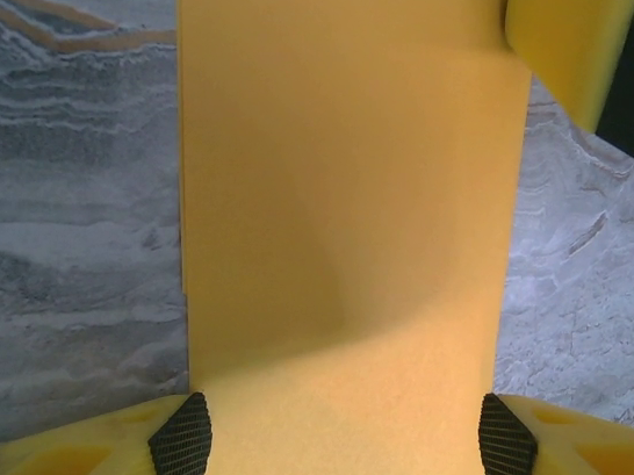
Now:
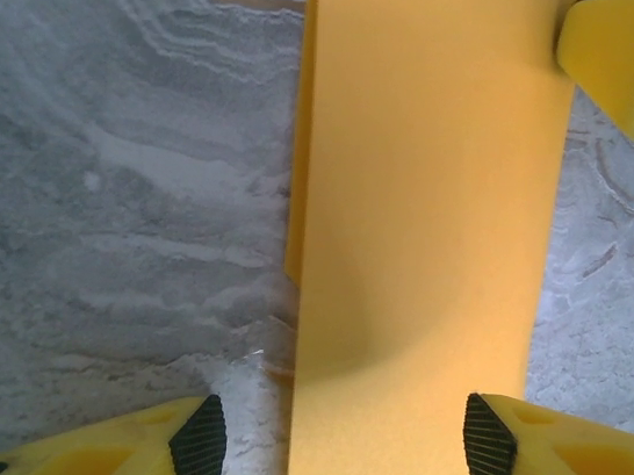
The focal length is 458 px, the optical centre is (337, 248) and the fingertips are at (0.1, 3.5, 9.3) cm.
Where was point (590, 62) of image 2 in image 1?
[536, 39]
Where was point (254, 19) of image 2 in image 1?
[112, 62]
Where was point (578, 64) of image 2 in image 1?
[525, 42]
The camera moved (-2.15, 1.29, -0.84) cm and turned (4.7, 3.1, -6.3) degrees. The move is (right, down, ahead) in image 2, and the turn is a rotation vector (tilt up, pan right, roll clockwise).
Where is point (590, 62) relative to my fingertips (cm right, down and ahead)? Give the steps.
Match in image 1: (536, 39)
Lens distortion: small
Without the rotation = (536, 39) rotated by (-4.7, -3.1, 6.3) degrees = (520, 107)
Parallax in x = 520 − 590 = -70 px
Pixels from centre = 520 − 337 = 183 px
Depth = (focal length × move right − pixels from centre × move ahead) / parallax = (458 × (-2.15) − 183 × (-0.84)) / (-70) = (-984.7 − (-153.72)) / (-70) = -830.98 / (-70) = 11.9 cm
Right of the camera = (x − centre x) × depth / focal length = (590 − 337) × 11.9 / 458 = 6.6 cm
Down from the camera = (y − centre y) × depth / focal length = (62 − 248) × 11.9 / 458 = -4.8 cm
From the fingertips = (right, down, depth) − fingertips = (6.6, -4.8, 11.9) − (0.1, 3.5, 9.3) = (6.5, -8.3, 2.6) cm
Between the fingers? no
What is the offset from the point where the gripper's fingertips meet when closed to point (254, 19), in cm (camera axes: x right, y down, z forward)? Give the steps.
Match in image 1: (112, 62)
Lens distortion: small
Without the rotation = (112, 62) rotated by (-4.7, -3.1, 6.3) degrees = (108, 76)
Parallax in x = 108 − 254 = -146 px
Pixels from centre = 108 − 337 = -229 px
Depth = (focal length × move right − pixels from centre × move ahead) / parallax = (458 × (-2.15) − (-229) × (-0.84)) / (-146) = (-984.7 − 192.36) / (-146) = -1177.06 / (-146) = 8.1 cm
Right of the camera = (x − centre x) × depth / focal length = (254 − 337) × 8.1 / 458 = -1.5 cm
Down from the camera = (y − centre y) × depth / focal length = (19 − 248) × 8.1 / 458 = -4.0 cm
From the fingertips = (right, down, depth) − fingertips = (-1.5, -4.0, 8.1) − (0.1, 3.5, 9.3) = (-1.6, -7.5, -1.2) cm
Between the fingers? no
